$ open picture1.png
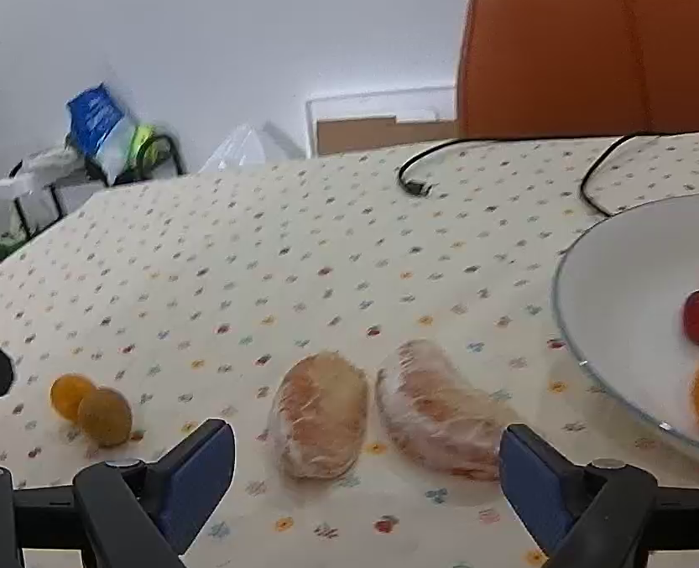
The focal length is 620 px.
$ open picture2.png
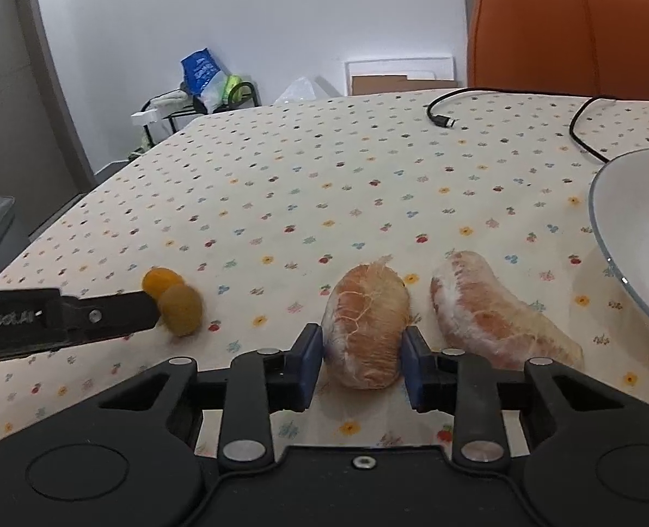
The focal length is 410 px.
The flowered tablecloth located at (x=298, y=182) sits three hundred twenty-three millimetres from the camera.
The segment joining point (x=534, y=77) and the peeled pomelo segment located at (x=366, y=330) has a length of five hundred one millimetres.
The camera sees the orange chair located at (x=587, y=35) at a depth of four hundred fifty-eight millimetres.
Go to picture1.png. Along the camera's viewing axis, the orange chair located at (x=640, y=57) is six hundred thirty-eight millimetres out.
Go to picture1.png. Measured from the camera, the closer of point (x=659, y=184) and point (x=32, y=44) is point (x=659, y=184).
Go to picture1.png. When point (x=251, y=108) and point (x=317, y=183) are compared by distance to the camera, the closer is point (x=317, y=183).
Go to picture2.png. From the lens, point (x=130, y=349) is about two hundred ten millimetres away.
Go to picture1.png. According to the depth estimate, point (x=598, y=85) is six hundred twenty-four millimetres from the camera.
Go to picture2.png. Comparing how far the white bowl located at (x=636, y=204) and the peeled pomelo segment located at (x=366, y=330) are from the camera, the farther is the white bowl.
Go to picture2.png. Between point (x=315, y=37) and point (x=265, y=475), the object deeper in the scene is point (x=315, y=37).
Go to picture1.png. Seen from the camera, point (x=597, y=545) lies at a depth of sixty-nine millimetres.
